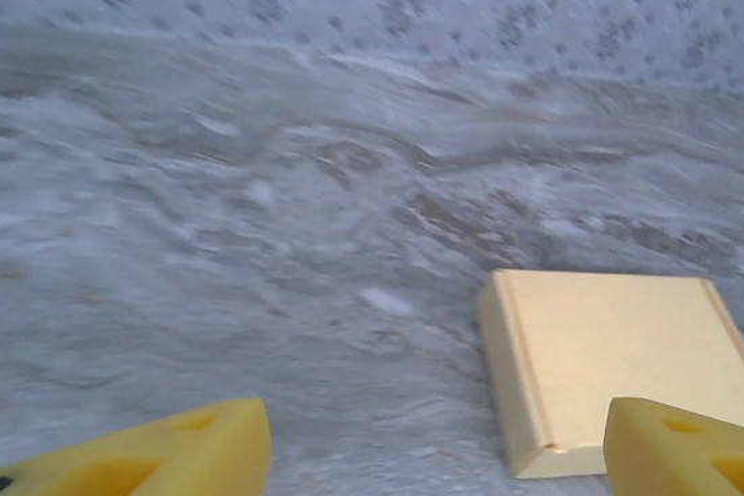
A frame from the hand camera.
Where is the box @ 575,342 left-right relative to the gripper fingers, and how far? Tell me briefly.
Answer: 7.6 cm right to line up with the box @ 575,342.
Does the TCP fall short of the box @ 575,342 after 7.3 cm along its heading? (Y/N)
Answer: Y
